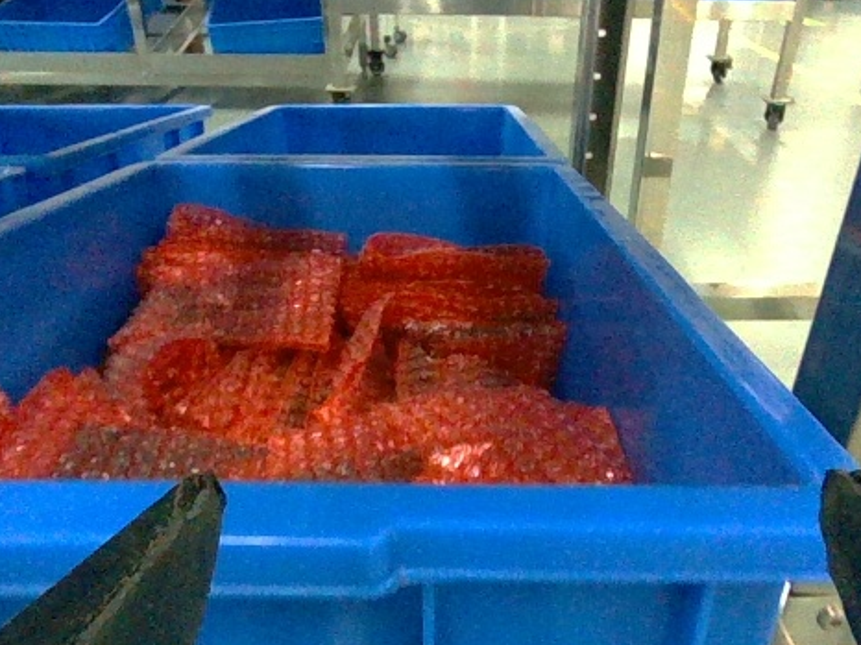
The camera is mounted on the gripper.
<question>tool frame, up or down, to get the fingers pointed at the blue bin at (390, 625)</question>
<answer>Down.</answer>
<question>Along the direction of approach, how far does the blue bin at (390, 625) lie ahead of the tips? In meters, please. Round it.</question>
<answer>0.04 meters.</answer>
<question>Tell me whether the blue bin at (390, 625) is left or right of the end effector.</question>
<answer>Left.</answer>
